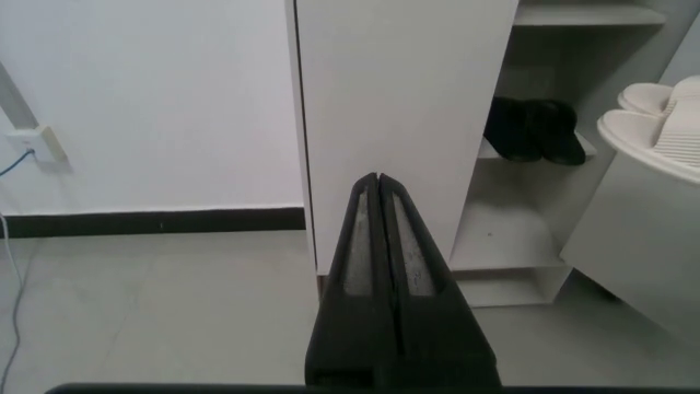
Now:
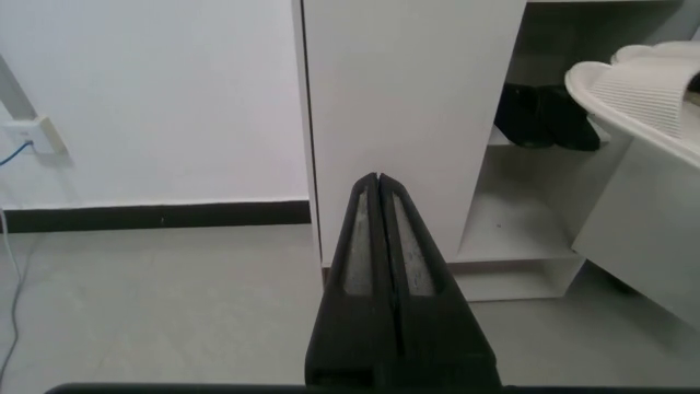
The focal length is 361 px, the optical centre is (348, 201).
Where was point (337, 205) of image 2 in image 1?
[331, 216]
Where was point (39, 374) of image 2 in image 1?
[40, 378]
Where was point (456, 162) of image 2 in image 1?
[446, 176]
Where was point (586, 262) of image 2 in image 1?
[573, 270]
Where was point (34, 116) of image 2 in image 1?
[35, 125]
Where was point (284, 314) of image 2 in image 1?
[280, 320]
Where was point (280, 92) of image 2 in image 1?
[277, 103]
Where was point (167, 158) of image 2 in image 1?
[166, 166]
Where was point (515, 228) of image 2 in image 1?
[505, 237]
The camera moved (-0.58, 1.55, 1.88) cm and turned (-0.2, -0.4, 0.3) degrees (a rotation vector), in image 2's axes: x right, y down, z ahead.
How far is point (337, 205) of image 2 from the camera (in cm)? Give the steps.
Same point in image 1: (331, 216)
Lens distortion: small
Without the rotation = (331, 216) rotated by (0.2, 0.4, -0.3) degrees = (334, 215)
Parallax in y = 215 - 205 = 10 px
Pixels from centre = 215 - 201 = 14 px
Depth = (focal length × move down - pixels from centre × move ahead) / parallax = (361 × 1.55 - 14 × 1.88) / 10 = (559.55 - 26.32) / 10 = 533.23 / 10 = 53.3 cm
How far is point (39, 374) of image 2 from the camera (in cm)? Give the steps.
Same point in image 1: (40, 378)
Lens distortion: small
Without the rotation = (40, 378) rotated by (0.2, 0.4, -0.3) degrees = (46, 377)
Parallax in x = 46 - 39 = 7 px, too small to triangulate
Depth by eye ≈ 64.3 cm
